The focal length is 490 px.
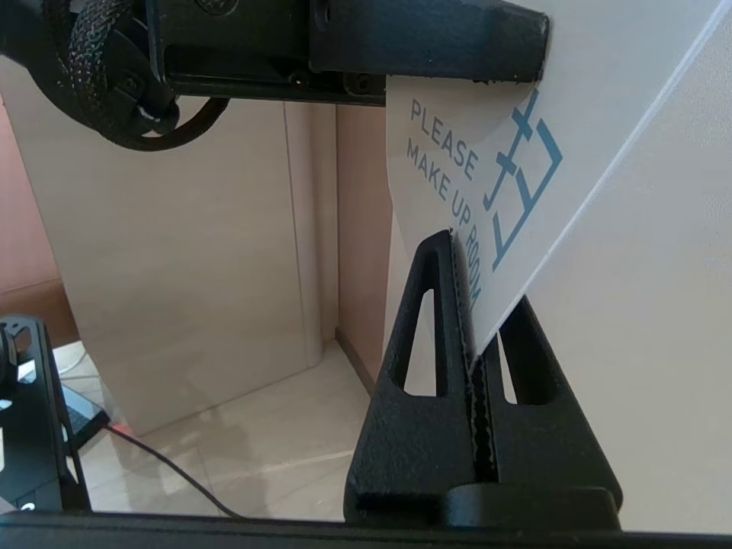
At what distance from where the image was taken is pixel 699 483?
31.4 centimetres

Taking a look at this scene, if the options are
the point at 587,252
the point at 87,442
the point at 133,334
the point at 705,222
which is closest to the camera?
the point at 705,222

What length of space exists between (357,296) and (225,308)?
26.0cm

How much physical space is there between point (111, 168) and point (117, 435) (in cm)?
62.3

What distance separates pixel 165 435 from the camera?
3.564 feet

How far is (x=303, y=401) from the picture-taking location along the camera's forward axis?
113.4 centimetres

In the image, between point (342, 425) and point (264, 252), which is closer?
point (264, 252)

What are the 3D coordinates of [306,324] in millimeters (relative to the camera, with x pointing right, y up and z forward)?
(-128, -111, 1107)

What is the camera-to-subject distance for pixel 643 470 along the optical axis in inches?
14.17

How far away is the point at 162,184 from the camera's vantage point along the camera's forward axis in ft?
2.52

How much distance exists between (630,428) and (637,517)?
88mm

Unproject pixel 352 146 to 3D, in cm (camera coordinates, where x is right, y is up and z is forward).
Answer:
(-2.0, 21.4, 82.3)

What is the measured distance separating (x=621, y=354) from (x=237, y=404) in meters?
0.95

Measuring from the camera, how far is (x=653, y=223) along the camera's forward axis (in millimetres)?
287

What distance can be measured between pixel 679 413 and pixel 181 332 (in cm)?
85.2

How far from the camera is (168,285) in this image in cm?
88.2

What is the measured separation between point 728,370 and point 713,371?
1.0cm

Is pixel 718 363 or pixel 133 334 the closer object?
pixel 718 363

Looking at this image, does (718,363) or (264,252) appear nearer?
(718,363)

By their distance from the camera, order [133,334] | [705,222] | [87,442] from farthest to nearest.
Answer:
[87,442] > [133,334] > [705,222]

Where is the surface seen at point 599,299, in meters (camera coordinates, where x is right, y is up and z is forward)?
(0.172, -0.018, 0.346)

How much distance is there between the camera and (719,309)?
264 mm

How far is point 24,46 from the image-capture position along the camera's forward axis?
220mm
